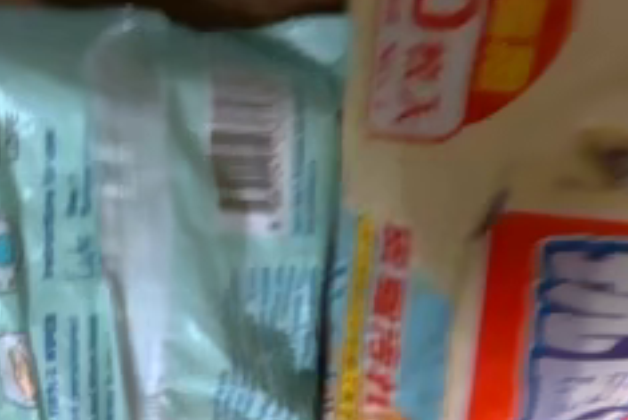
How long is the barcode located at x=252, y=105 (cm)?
2.6 centimetres.
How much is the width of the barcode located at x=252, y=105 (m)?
0.013 metres.
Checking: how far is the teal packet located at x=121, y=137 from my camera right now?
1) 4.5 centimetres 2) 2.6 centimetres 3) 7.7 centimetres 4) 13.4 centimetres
4
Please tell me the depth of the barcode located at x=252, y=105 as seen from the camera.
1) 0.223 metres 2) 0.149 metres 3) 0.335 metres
2
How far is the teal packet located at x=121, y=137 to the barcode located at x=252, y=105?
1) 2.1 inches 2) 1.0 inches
2
